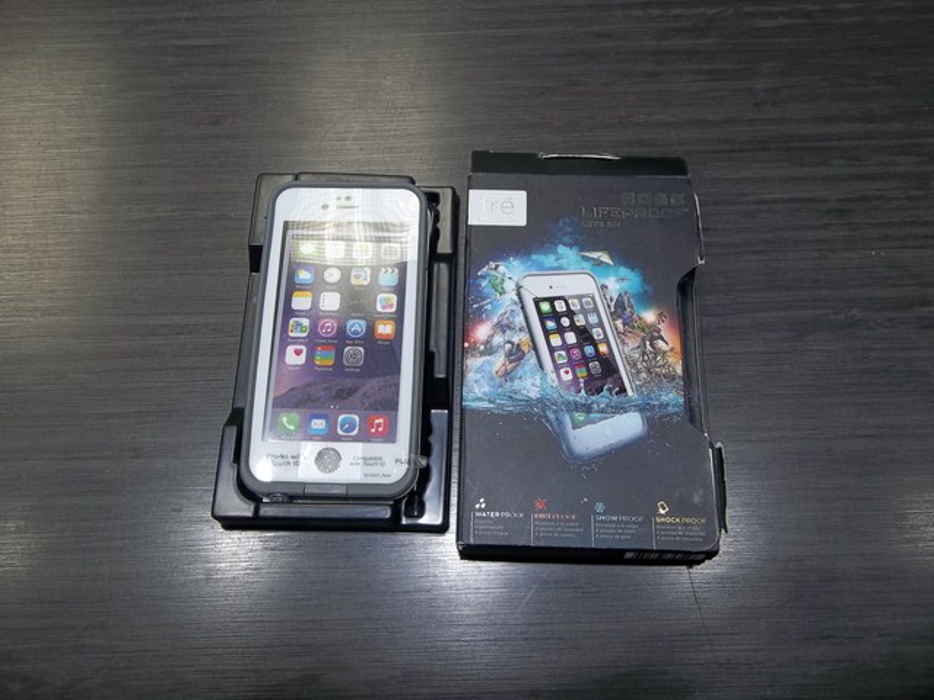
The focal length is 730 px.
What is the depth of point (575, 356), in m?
0.317
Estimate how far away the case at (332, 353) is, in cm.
33.4
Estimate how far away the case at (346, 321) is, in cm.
33.0
